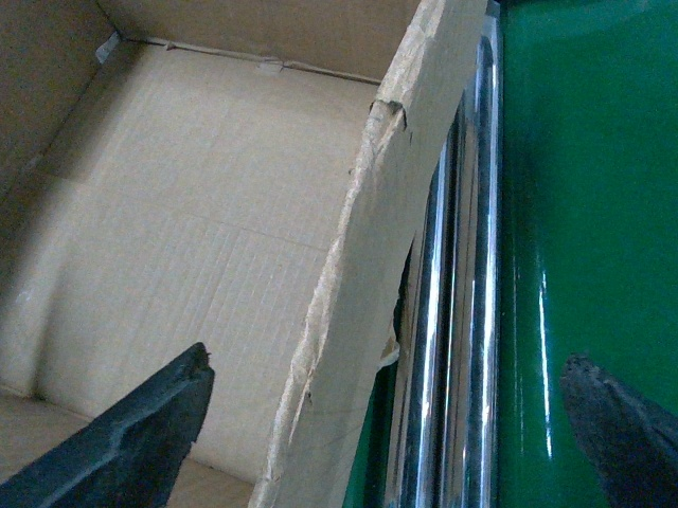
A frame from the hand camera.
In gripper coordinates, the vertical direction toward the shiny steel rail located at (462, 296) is down.
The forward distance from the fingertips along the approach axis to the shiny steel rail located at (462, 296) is 16.2cm.
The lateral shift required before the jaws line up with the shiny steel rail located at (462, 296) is 6.7cm to the right.
